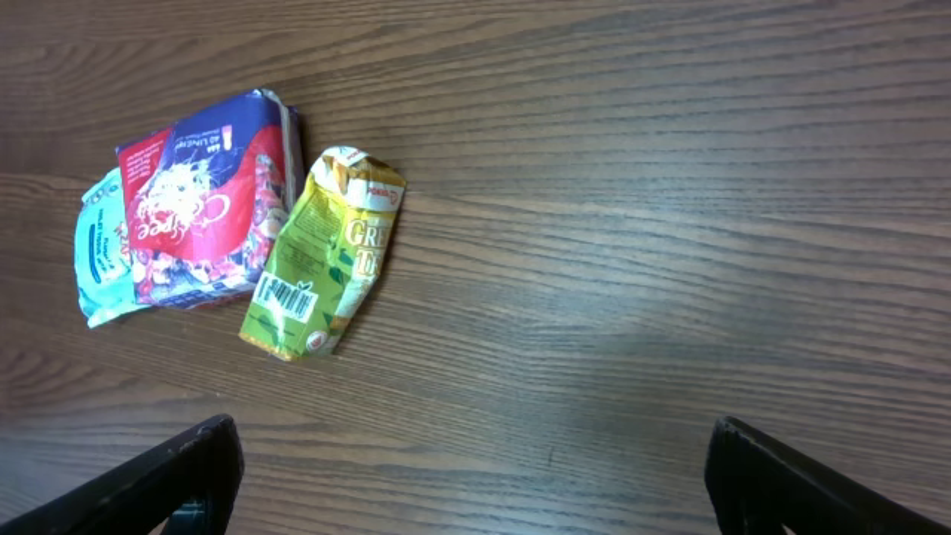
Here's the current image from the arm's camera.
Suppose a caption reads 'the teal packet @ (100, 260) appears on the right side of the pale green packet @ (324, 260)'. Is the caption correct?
no
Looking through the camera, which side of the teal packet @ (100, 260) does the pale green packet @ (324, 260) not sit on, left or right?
left
